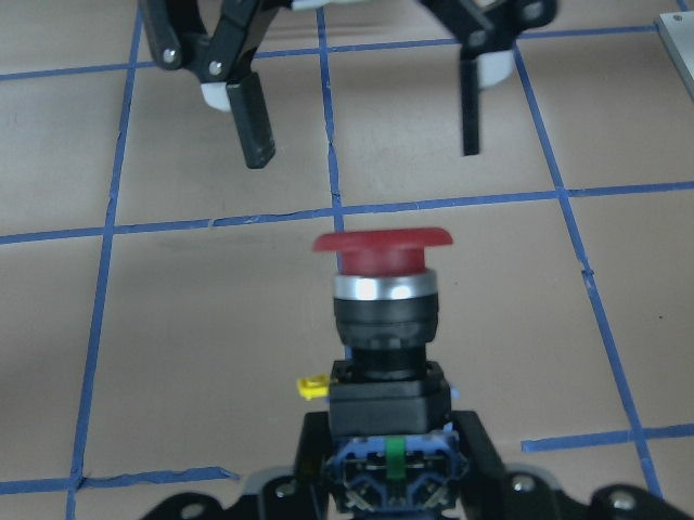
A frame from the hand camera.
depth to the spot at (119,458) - 42.4 centimeters
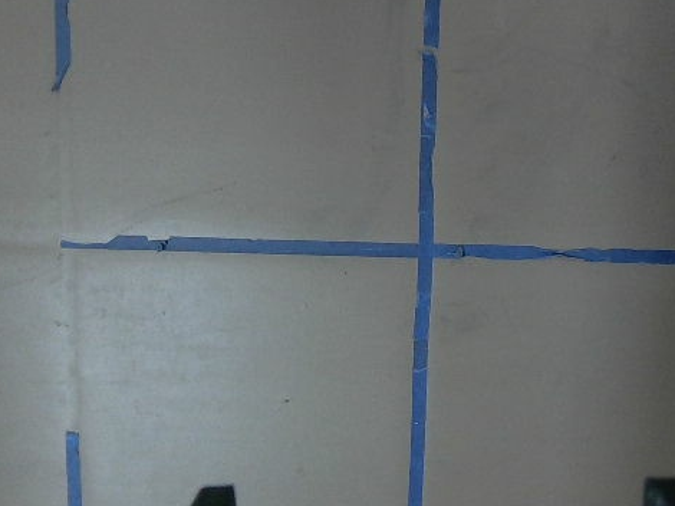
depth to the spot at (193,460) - 48.7 centimeters
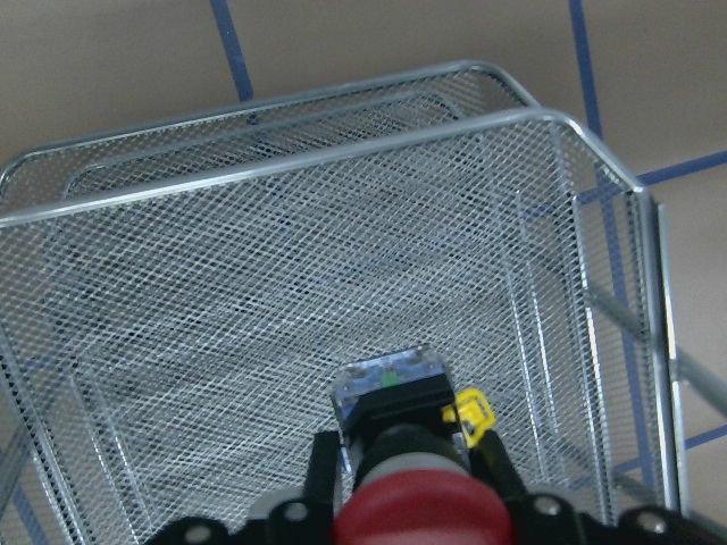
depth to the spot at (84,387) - 28.4 centimeters
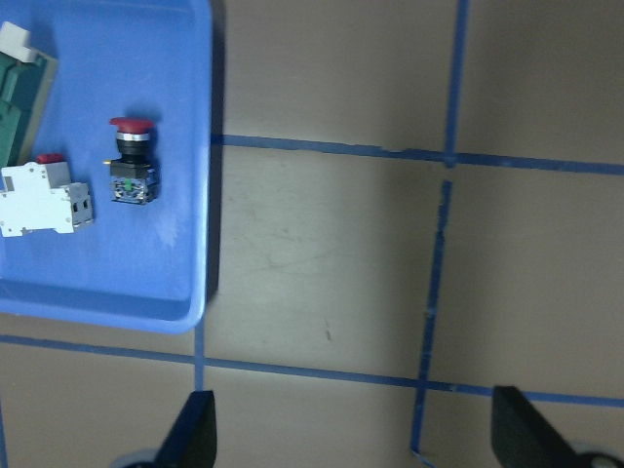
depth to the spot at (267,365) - 48.9 centimeters
